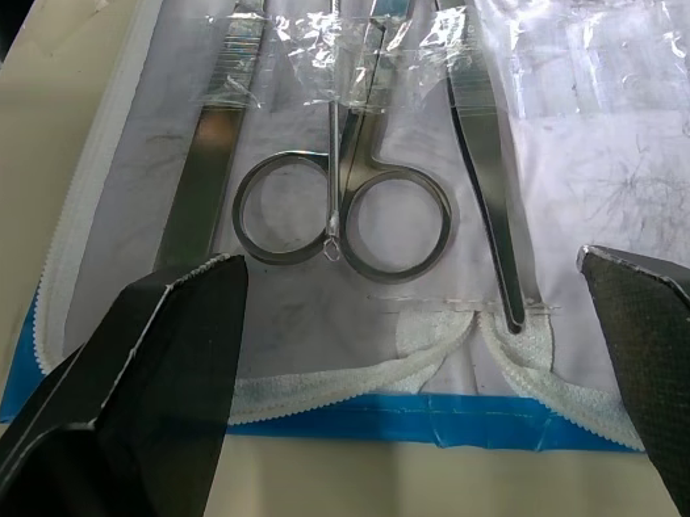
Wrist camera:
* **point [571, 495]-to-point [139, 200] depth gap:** 3.2 centimetres
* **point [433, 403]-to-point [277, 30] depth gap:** 4.4 centimetres
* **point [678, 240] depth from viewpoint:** 10.4 centimetres
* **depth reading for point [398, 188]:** 11.7 centimetres
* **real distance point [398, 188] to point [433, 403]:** 4.8 centimetres
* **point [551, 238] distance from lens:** 10.8 centimetres
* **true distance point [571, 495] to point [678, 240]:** 5.6 centimetres
